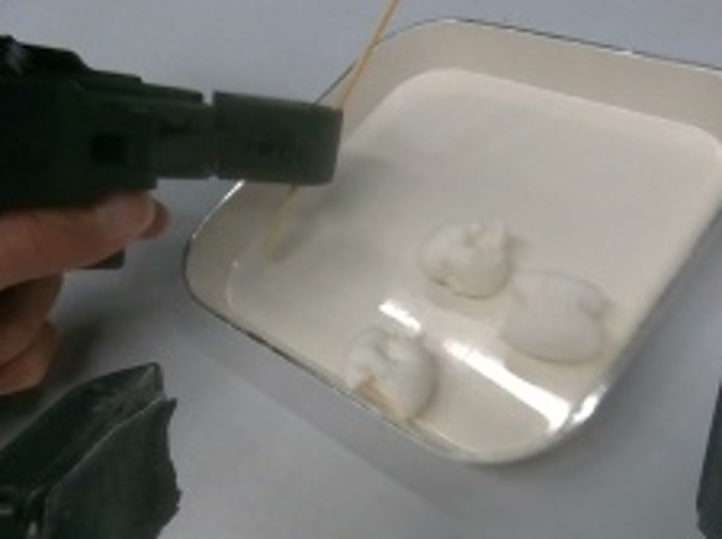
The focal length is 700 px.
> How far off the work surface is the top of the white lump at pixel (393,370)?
Approx. 1.7 cm.
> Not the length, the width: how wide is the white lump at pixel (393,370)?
Approx. 2.7 cm.
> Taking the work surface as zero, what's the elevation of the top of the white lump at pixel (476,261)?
Approx. 2.1 cm.
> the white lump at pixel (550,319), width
Approx. 2.4 cm.
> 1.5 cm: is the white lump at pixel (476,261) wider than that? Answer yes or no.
Yes.
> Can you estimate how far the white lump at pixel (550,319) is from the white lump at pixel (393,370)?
Approx. 4.5 cm.
